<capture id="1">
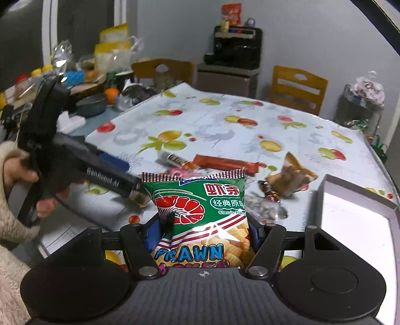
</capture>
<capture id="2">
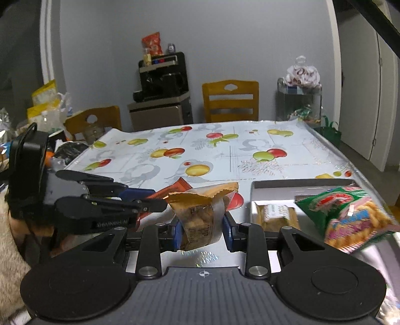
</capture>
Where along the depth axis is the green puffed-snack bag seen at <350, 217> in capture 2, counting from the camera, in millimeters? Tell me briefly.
Maybe 139mm.
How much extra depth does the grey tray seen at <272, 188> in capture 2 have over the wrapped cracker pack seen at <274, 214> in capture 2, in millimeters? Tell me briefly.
Estimated 71mm.
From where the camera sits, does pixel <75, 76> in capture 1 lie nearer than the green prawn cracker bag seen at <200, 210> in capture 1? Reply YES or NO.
NO
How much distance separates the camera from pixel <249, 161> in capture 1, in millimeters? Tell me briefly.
366mm or so.
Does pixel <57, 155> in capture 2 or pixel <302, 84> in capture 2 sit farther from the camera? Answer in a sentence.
Pixel <302, 84> in capture 2 is the farther one.
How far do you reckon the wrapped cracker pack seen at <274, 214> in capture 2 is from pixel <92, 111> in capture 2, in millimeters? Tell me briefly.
About 978mm apart.
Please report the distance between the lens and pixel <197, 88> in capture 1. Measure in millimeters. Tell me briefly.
Around 1284mm.
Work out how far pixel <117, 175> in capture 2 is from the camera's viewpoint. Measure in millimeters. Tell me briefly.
Roughly 441mm from the viewpoint.
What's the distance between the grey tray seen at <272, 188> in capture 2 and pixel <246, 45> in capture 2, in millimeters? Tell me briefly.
approx 1388mm
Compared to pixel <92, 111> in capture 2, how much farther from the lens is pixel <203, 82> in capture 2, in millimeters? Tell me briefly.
by 582mm
